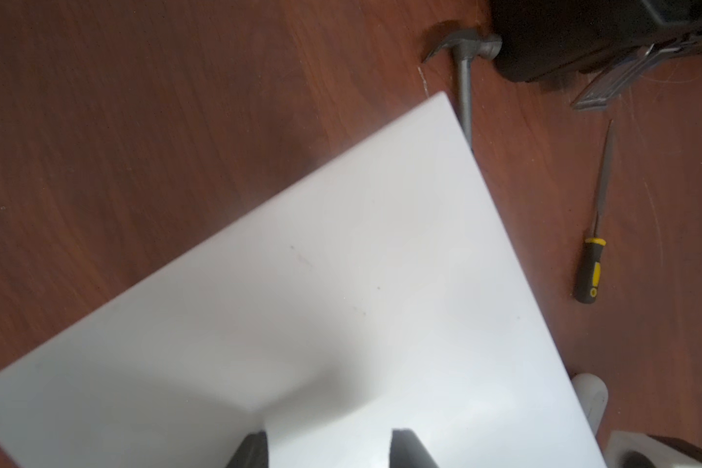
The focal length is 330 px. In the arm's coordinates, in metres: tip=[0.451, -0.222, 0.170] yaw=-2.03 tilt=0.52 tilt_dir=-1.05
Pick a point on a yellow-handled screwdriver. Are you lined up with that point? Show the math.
Yellow-handled screwdriver: pixel (591, 264)
Going straight down, the gripper lands at: (326, 422)
Gap right in the picture: about 0.317 m
Gap up in the picture: about 0.027 m
Picture right, in the arm's axes = (cos(yaw), sin(yaw)) = (cos(-2.03), sin(-2.03)) = (-0.443, -0.896)
Picture up, in the arm's axes = (-sin(yaw), cos(yaw)) = (0.896, -0.443)
Move = gap right * picture right + gap up * picture up = 0.317 * (-0.443, -0.896) + 0.027 * (0.896, -0.443) = (-0.116, -0.296) m
Target = tip + move = (0.451, -0.222) + (-0.116, -0.296) = (0.335, -0.518) m
Distance to move = sqrt((-0.116)^2 + (-0.296)^2) = 0.318 m
Lined up (within 0.02 m)? 0.318 >= 0.02, so no
